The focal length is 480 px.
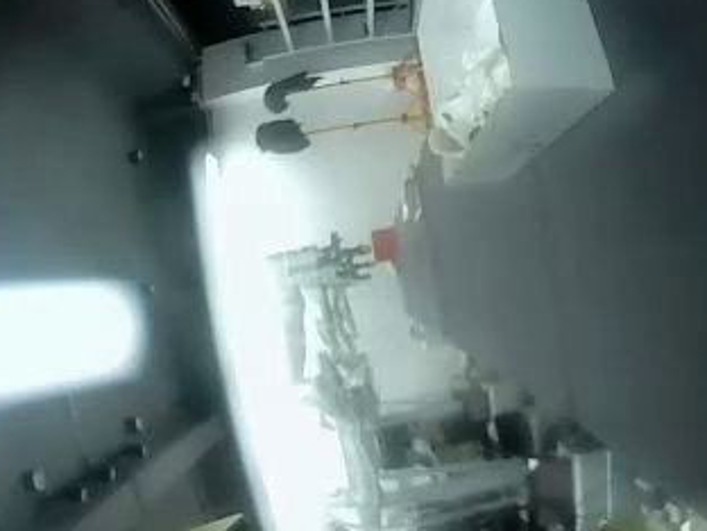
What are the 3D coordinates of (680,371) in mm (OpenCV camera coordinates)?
(267, 77, 318)

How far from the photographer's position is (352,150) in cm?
500.5

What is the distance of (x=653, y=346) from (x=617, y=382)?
9.7 centimetres

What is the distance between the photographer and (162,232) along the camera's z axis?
513.0 centimetres

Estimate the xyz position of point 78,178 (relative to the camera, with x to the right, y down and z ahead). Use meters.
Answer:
(-2.383, -0.845, 3.615)

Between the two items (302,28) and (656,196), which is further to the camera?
(302,28)

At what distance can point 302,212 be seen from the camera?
501.0cm

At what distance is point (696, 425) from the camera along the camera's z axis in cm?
29.3

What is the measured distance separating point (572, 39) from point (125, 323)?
447.0cm

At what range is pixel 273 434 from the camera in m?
4.766

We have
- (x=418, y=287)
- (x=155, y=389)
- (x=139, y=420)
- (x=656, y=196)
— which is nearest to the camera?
(x=656, y=196)

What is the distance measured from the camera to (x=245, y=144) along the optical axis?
16.995 feet

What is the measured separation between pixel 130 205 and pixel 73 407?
2204 mm

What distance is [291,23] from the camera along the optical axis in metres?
5.025

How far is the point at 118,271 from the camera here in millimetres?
4182

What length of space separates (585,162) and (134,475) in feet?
11.788

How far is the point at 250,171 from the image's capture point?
5.143 meters

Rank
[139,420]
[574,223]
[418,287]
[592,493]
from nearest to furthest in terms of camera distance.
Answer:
[574,223], [592,493], [418,287], [139,420]

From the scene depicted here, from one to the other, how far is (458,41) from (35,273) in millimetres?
3383

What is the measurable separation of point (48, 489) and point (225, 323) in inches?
107.24

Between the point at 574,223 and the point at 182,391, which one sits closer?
the point at 574,223

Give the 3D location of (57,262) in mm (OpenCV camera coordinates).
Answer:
(-2338, -137, 3266)

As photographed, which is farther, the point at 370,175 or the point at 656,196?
the point at 370,175
